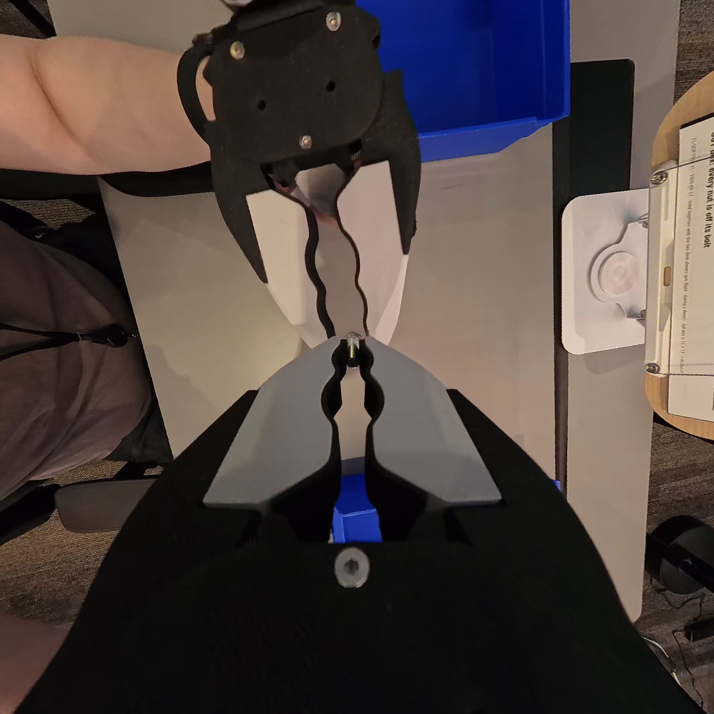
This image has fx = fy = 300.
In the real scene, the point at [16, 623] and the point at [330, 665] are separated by 346mm, point to point.
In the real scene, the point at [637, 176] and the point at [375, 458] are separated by 602mm, point to point.
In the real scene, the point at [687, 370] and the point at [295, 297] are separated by 410mm, point to point.
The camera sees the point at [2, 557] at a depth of 1120mm.
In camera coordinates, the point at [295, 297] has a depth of 151mm.
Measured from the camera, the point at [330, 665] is 40mm away.
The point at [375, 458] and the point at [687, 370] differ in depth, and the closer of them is the point at [375, 458].
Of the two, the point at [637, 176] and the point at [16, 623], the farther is the point at [637, 176].
